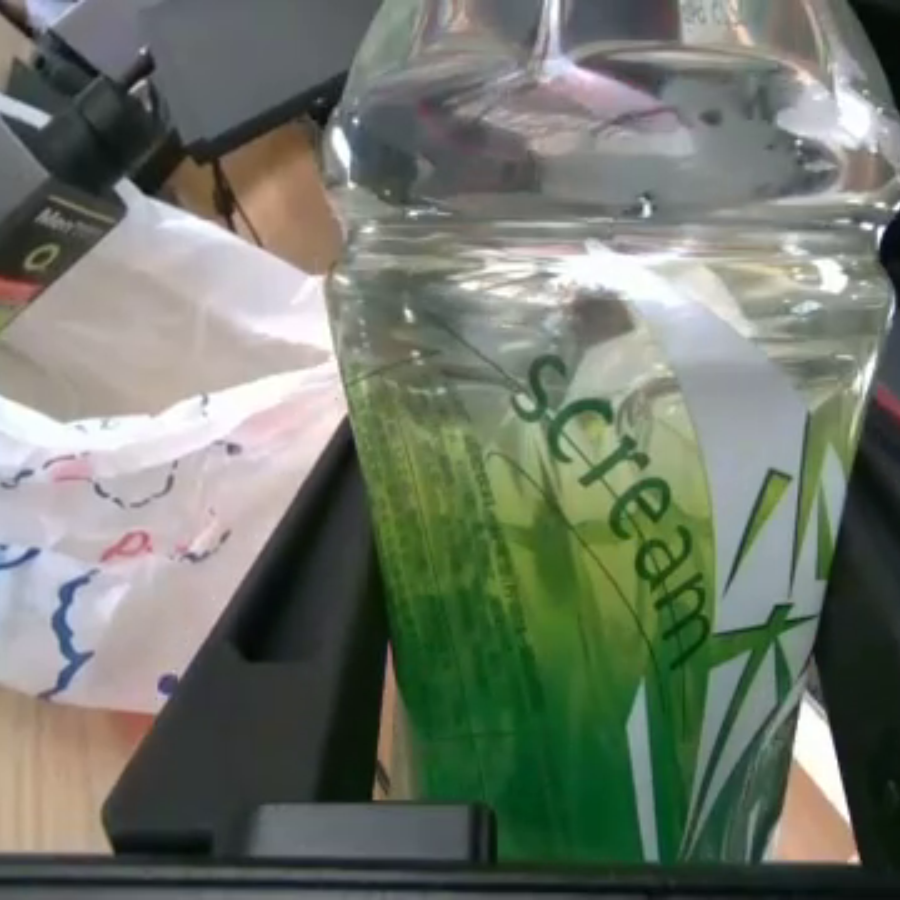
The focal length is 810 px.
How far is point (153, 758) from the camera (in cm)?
6.8
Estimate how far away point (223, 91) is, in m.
0.58
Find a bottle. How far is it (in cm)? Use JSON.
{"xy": [613, 501], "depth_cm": 7.8}
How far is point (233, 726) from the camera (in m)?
0.07
